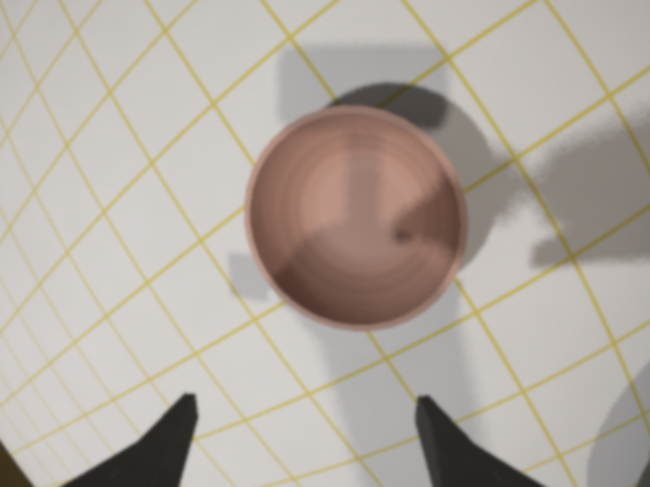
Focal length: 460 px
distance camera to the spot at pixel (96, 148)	248 mm
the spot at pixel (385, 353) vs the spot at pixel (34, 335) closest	The spot at pixel (385, 353)
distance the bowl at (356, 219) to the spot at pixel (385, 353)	71 mm
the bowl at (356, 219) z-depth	207 mm
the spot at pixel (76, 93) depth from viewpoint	243 mm
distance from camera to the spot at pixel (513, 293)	198 mm
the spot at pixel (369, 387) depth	234 mm
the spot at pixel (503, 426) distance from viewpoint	217 mm
